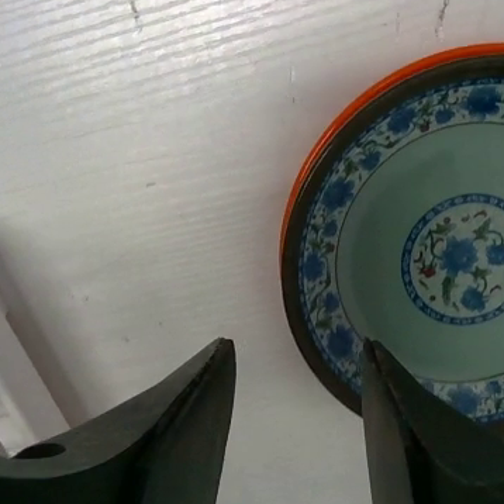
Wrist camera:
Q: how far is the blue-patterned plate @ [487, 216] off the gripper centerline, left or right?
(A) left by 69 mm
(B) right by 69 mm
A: B
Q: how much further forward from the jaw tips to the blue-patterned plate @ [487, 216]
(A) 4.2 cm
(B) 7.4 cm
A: B
